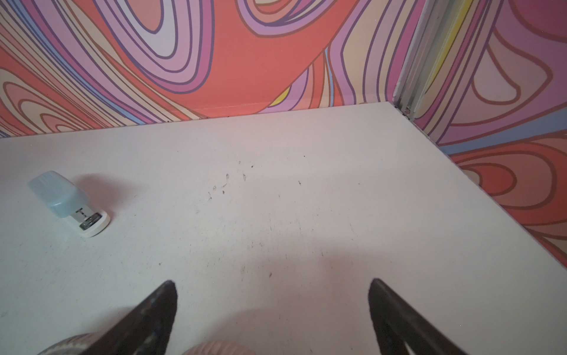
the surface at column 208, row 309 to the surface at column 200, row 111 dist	0.350 metres
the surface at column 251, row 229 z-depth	0.207 metres
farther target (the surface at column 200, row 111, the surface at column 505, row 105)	The surface at column 200, row 111
